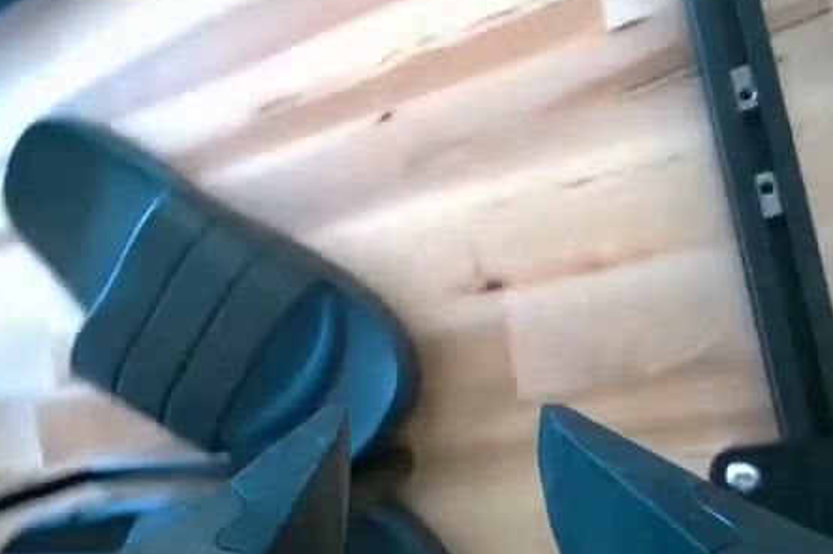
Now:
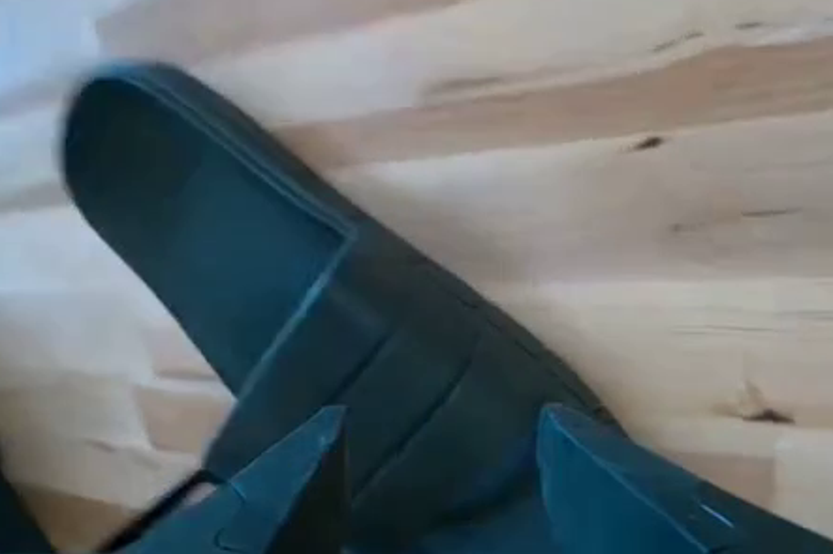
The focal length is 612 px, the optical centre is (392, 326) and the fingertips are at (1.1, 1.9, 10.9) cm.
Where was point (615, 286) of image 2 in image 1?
[381, 214]
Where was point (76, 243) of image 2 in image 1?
[8, 279]
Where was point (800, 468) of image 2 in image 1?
[520, 322]
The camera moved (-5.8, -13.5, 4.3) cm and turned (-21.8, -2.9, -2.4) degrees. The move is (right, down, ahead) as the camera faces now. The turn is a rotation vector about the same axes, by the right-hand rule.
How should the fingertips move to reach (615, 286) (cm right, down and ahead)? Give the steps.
Match in image 1: (381, 214)
Lens distortion: small
With the camera's turn undone = (381, 214) rotated by (21.8, 2.9, 2.4) degrees = (424, -59)
Parallax in y = -59 − 286 = -345 px
Pixels from centre = -59 − 326 = -385 px
Depth = (focal length × move down − pixels from centre × move ahead) / parallax = (612 × (-13.5) − (-385) × 4.3) / (-345) = (-8262 − (-1655.5)) / (-345) = -6606.5 / (-345) = 19.1 cm
Right of the camera = (x − centre x) × depth / focal length = (615 − 392) × 19.1 / 612 = 7.0 cm
Down from the camera = (y − centre y) × depth / focal length = (286 − 326) × 19.1 / 612 = -1.2 cm
Offset = (right, down, depth) − fingertips = (7.0, -1.2, 19.1) − (1.1, 1.9, 10.9) = (5.9, -3.1, 8.2) cm
Between the fingers? no
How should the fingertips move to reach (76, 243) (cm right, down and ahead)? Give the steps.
Match in image 1: (8, 279)
Lens distortion: small
With the camera's turn undone = (8, 279) rotated by (21.8, 2.9, 2.4) degrees = (17, 13)
Parallax in y = 13 − 243 = -230 px
Pixels from centre = 13 − 326 = -313 px
Depth = (focal length × move down − pixels from centre × move ahead) / parallax = (612 × (-13.5) − (-313) × 4.3) / (-230) = (-8262 − (-1345.9)) / (-230) = -6916.1 / (-230) = 30.1 cm
Right of the camera ≈ -15.8 cm
Down from the camera ≈ -4.1 cm
Offset = (right, down, depth) − fingertips = (-15.8, -4.1, 30.1) − (1.1, 1.9, 10.9) = (-16.9, -6.0, 19.2) cm
Between the fingers? no
